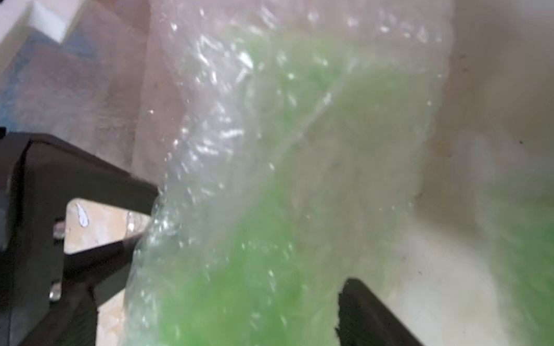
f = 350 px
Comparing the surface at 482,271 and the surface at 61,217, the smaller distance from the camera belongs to the surface at 61,217.
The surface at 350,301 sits 9.9 cm from the camera.
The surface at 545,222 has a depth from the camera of 14.9 cm.
